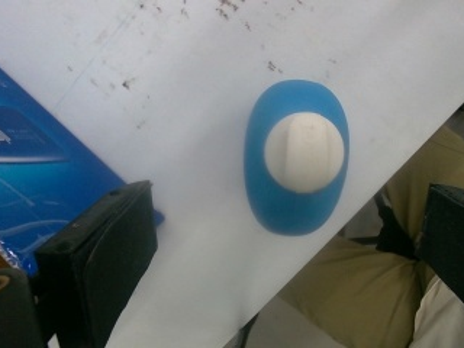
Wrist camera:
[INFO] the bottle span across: 46 mm
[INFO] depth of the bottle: 123 mm
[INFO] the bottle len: 79 mm
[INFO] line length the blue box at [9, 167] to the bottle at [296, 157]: 197 mm
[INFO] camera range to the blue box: 206 mm
